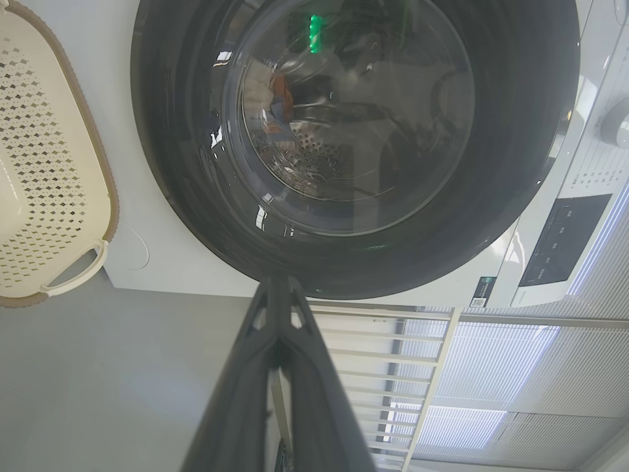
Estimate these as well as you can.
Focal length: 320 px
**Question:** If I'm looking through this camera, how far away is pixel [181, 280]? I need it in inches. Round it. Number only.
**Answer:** 21

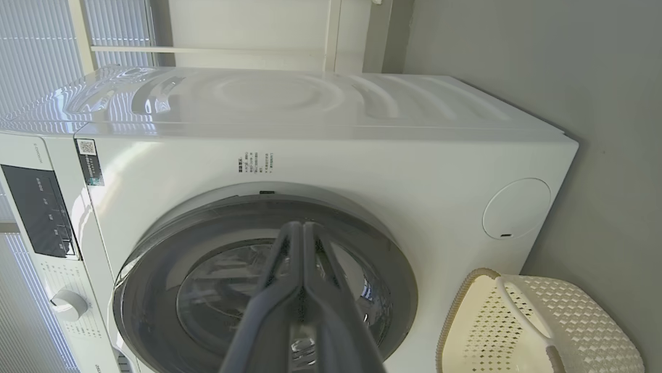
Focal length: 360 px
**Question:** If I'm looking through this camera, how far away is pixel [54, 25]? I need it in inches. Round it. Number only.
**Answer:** 36

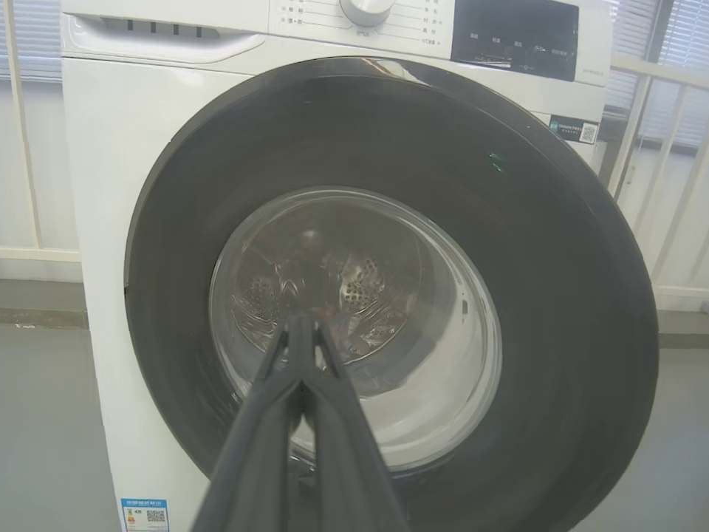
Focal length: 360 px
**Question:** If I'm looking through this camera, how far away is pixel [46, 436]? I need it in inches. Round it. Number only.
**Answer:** 26

